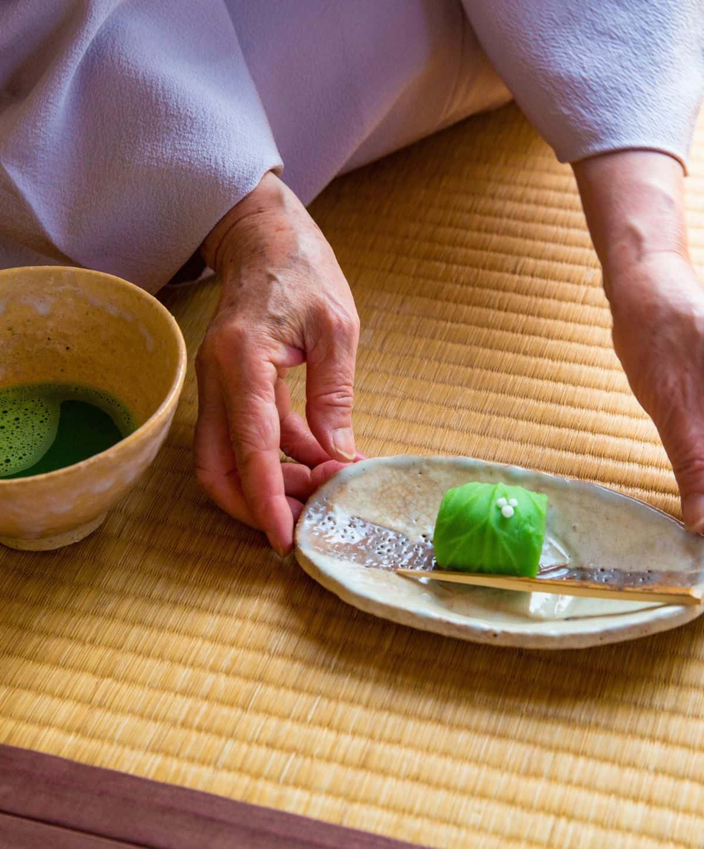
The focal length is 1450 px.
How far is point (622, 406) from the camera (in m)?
0.689
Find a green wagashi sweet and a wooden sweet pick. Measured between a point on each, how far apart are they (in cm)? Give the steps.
Green wagashi sweet: at (491, 529), depth ≈ 58.2 cm
Wooden sweet pick: at (565, 587), depth ≈ 57.9 cm
Offset in the image plane ≈ 3.7 cm
Depth offset = 58.2 - 57.9 = 0.3 cm
Straight-line distance = √(offset in the image plane² + depth offset²) = √(3.7² + 0.3²) = 3.7 cm
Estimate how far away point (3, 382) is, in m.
0.652
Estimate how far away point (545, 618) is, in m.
0.581
